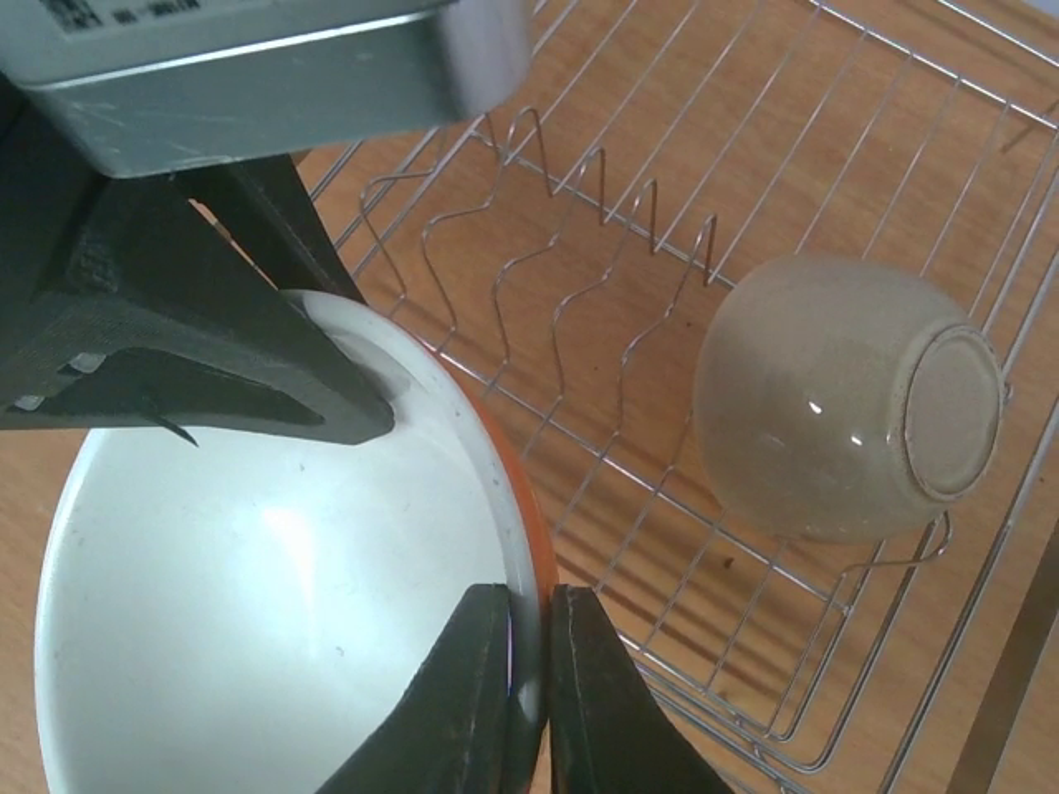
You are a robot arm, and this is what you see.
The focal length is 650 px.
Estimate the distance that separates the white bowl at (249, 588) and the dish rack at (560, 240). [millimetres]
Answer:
255 mm.
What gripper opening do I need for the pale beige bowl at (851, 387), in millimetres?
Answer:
104 mm.
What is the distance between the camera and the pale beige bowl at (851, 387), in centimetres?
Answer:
20.3 cm.
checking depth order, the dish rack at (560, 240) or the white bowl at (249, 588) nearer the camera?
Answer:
The white bowl.
